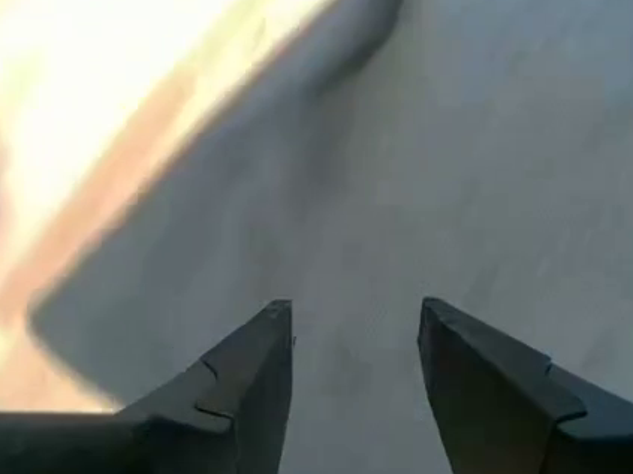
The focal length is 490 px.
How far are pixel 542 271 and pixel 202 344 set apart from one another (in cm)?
12.6

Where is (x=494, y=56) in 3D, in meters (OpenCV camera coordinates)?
(0.072, -0.074, 0.199)

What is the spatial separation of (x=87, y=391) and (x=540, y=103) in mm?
203

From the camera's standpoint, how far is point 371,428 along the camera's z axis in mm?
167

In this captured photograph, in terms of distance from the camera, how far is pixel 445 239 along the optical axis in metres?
0.182

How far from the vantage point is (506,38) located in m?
0.201

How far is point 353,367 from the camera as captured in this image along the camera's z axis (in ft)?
0.562

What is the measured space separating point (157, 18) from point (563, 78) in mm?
169

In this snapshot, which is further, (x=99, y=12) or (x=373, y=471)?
(x=99, y=12)

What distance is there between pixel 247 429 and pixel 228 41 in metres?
0.176

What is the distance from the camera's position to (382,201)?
0.185m

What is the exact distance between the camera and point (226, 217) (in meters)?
0.183

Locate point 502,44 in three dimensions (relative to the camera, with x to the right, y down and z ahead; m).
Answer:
(0.076, -0.079, 0.201)

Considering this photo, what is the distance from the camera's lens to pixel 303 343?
17.3 centimetres

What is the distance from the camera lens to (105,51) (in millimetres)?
199

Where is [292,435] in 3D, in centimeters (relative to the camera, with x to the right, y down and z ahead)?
(-0.8, 6.9, 16.6)

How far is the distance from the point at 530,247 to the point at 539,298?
0.019 metres

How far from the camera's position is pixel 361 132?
191 mm

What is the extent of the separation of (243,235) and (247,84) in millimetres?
63
